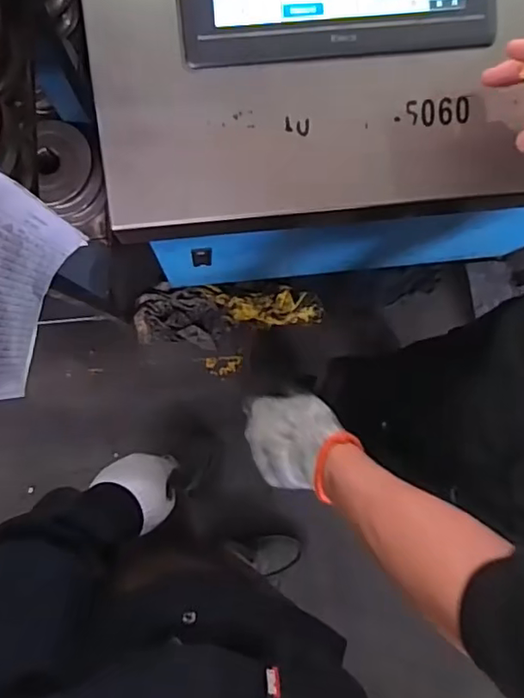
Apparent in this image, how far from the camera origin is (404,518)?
0.452 metres

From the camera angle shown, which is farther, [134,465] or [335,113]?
[134,465]

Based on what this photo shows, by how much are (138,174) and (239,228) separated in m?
0.116

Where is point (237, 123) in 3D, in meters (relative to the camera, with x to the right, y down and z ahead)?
(-0.023, -0.206, 0.496)

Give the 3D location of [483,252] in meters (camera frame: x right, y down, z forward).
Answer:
(0.508, -0.233, 1.334)

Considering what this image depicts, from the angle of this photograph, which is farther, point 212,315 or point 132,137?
point 212,315

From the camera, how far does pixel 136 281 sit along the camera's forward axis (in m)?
1.474

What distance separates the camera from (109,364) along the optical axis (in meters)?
1.595

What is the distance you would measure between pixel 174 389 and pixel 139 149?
3.542 ft

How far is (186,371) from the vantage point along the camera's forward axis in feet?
5.016

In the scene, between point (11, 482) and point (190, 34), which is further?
point (11, 482)

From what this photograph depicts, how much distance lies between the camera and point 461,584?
393 mm

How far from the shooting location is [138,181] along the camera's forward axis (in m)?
0.489

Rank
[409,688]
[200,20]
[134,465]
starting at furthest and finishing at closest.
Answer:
[409,688] > [134,465] > [200,20]

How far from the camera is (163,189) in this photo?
50.1 cm

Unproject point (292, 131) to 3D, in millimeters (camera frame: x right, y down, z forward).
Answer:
(26, -201, 506)

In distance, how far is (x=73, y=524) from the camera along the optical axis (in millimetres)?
483

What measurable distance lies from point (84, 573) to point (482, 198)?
506mm

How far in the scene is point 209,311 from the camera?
1.536 m

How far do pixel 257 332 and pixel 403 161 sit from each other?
100.6cm

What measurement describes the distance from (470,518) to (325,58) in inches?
15.24

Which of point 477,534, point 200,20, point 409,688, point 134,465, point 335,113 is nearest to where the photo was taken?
point 477,534

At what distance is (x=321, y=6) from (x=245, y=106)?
10.6cm
